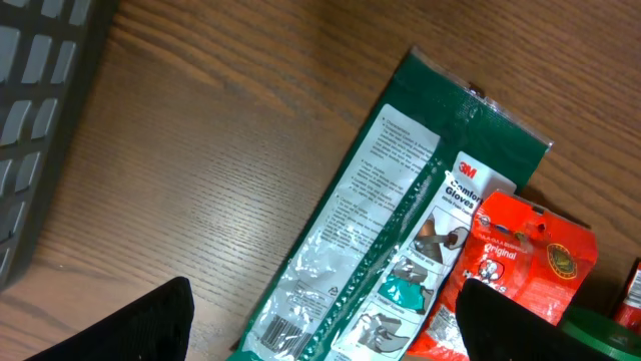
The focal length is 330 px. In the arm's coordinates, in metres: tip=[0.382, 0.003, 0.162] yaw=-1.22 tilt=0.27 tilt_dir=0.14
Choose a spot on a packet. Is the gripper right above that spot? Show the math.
Packet: at (442, 149)
Where the gripper would land: (309, 182)
Offset right in the picture ≈ 0.102 m
Offset up in the picture ≈ 0.028 m
Picture right, in the arm's axes = (cos(yaw), sin(yaw)) = (cos(-1.22), sin(-1.22)) = (0.344, -0.939)
Picture up, in the arm's axes = (-sin(yaw), cos(yaw)) = (0.939, 0.344)
Move = offset right × picture right + offset up × picture up = 0.102 × (0.344, -0.939) + 0.028 × (0.939, 0.344) = (0.061, -0.086) m
Goal = tip + move = (0.382, 0.003) + (0.061, -0.086) = (0.443, -0.083) m
Distance to move = √(0.061² + (-0.086)²) = 0.105 m
Lined up (within 0.02 m)? 0.105 ≥ 0.02, so no
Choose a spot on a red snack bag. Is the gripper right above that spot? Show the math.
Red snack bag: at (528, 254)
Where the gripper would land: (309, 182)
Offset right in the picture ≈ 0.169 m
Offset up in the picture ≈ -0.050 m
Picture right, in the arm's axes = (cos(yaw), sin(yaw)) = (cos(-1.22), sin(-1.22)) = (0.344, -0.939)
Picture up, in the arm's axes = (-sin(yaw), cos(yaw)) = (0.939, 0.344)
Move = offset right × picture right + offset up × picture up = 0.169 × (0.344, -0.939) + (-0.050) × (0.939, 0.344) = (0.011, -0.176) m
Goal = tip + move = (0.382, 0.003) + (0.011, -0.176) = (0.393, -0.173) m
Distance to move = √(0.011² + (-0.176)²) = 0.176 m
Lined up (within 0.02 m)? 0.176 ≥ 0.02, so no
